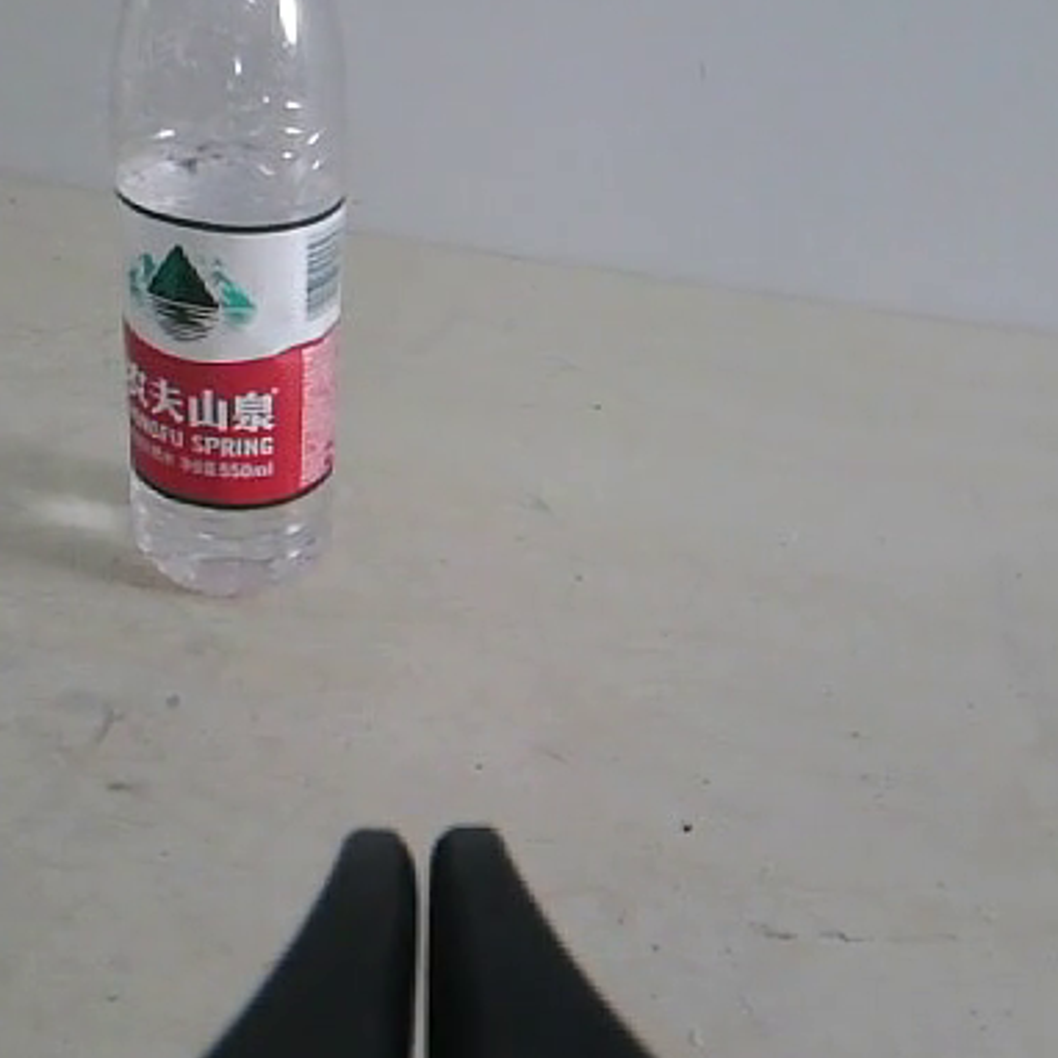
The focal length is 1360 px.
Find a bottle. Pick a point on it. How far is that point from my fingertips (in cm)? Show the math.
Where the fingertips would meet: at (435, 921), depth: about 12.0 cm
Bottle: at (228, 62), depth: about 34.5 cm
Forward = object depth - fingertip depth = 34.5 - 12.0 = 22.5 cm
Right of the fingertips: about -5.3 cm
Down from the fingertips: about -15.7 cm
Total distance = sqrt(forward^2 + right^2 + down^2) = sqrt(22.5^2 + (-5.3)^2 + (-15.7)^2) = 27.9 cm
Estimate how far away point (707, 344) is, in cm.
61.3
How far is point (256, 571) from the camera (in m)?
0.431
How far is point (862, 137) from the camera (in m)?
0.605
